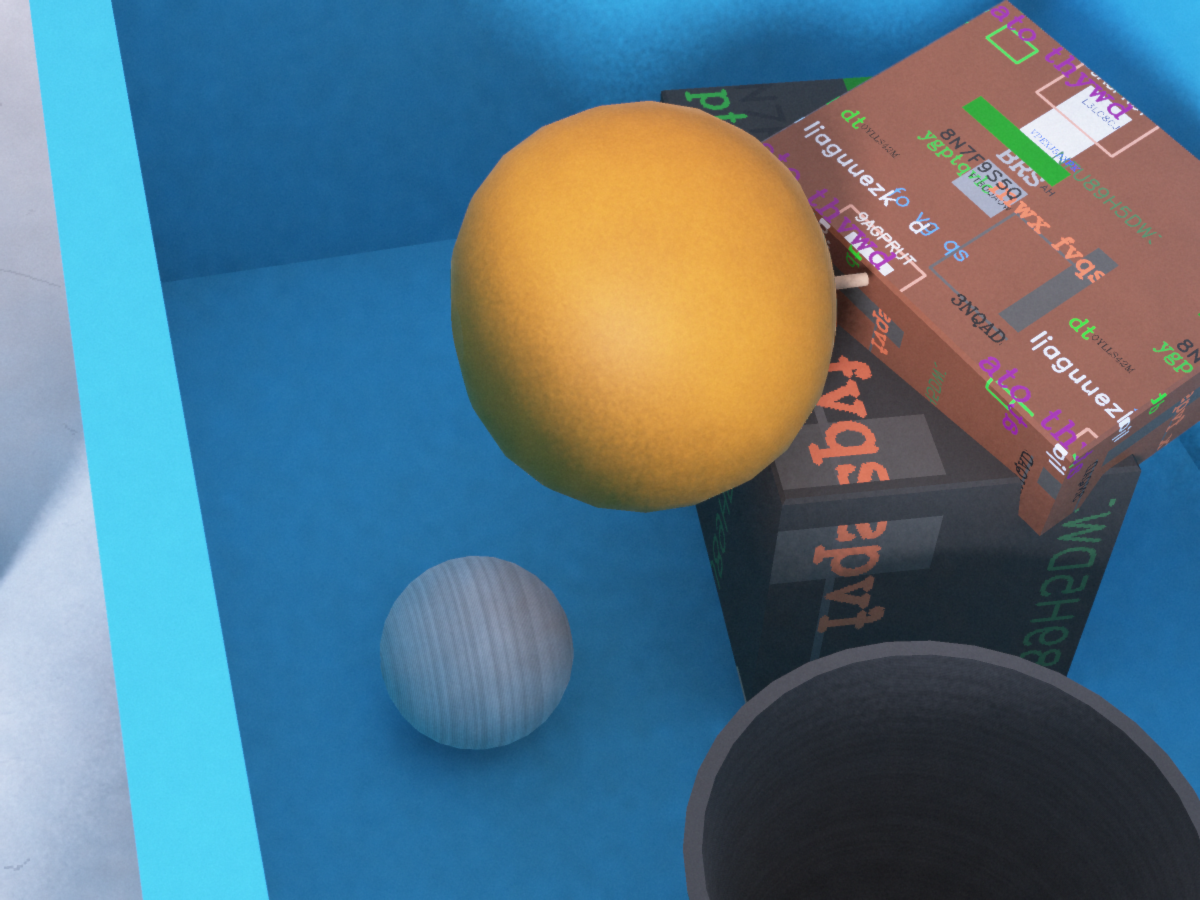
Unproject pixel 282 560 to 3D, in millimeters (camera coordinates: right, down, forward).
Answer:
(-72, 25, 438)

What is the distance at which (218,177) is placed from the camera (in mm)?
480

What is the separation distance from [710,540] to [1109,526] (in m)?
0.09

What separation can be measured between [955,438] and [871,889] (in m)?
0.09

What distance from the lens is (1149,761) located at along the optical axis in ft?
1.05

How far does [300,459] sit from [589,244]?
0.521 ft

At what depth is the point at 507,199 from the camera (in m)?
0.33

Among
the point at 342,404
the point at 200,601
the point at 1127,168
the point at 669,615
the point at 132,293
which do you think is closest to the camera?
the point at 200,601

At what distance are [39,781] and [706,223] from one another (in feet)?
0.62

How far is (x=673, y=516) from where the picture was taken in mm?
452

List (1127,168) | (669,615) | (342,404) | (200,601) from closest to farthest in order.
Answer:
(200,601) → (1127,168) → (669,615) → (342,404)

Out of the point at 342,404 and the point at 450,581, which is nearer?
the point at 450,581

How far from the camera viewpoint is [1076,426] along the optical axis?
1.155ft

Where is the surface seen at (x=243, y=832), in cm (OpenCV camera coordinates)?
(-3.7, 4.0, 19.9)

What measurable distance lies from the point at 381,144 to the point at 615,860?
0.20m

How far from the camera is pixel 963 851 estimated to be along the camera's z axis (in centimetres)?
35.8

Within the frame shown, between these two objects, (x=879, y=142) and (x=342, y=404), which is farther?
(x=342, y=404)

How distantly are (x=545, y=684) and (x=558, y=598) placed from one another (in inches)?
1.97

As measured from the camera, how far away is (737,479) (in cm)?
34.7

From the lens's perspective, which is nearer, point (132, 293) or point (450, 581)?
point (132, 293)

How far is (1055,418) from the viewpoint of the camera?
13.90 inches

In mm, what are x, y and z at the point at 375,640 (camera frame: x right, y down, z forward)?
(-49, 42, 424)

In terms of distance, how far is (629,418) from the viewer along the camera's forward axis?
1.069 ft
